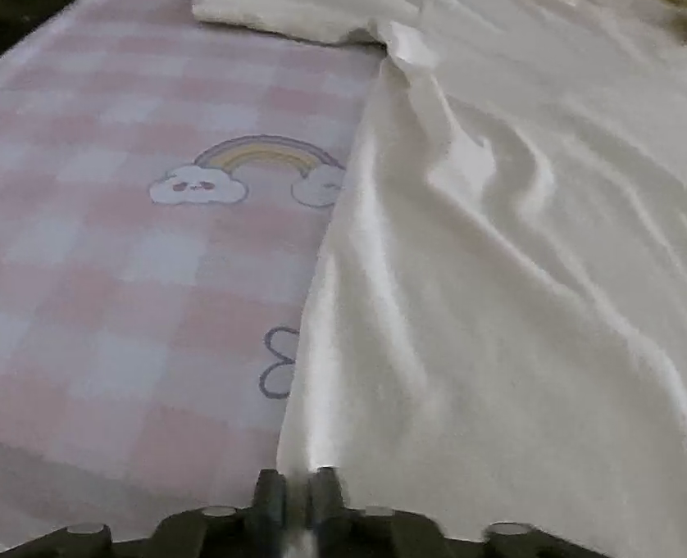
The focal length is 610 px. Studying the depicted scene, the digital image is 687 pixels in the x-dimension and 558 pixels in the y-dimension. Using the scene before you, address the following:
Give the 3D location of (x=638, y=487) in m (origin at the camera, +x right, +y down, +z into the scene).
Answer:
(0.098, 0.066, 0.177)

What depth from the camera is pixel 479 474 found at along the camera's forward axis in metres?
0.174

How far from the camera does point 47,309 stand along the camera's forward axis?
7.99 inches

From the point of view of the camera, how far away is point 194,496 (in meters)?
0.163

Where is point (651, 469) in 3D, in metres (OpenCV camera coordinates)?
(0.105, 0.062, 0.183)

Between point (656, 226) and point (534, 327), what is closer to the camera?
point (534, 327)

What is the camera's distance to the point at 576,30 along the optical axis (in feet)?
1.548

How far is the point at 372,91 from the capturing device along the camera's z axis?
0.325 m

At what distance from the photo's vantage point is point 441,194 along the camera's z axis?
26.3cm

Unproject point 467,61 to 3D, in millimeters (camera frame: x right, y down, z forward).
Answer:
(81, -141, 375)

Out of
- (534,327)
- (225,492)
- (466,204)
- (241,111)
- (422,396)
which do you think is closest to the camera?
(225,492)

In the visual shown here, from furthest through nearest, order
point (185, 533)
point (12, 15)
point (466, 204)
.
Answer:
point (12, 15) → point (466, 204) → point (185, 533)

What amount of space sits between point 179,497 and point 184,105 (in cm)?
21.3

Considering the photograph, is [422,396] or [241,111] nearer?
[422,396]

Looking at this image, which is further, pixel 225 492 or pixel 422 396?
pixel 422 396

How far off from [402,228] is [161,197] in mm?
101

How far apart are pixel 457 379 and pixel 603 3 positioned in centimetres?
53.4

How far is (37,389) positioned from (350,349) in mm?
104

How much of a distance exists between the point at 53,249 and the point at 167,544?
0.174 m

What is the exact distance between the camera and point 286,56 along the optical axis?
35.7 centimetres

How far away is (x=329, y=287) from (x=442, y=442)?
6.9 centimetres

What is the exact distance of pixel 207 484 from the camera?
166 millimetres

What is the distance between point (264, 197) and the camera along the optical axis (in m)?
0.259
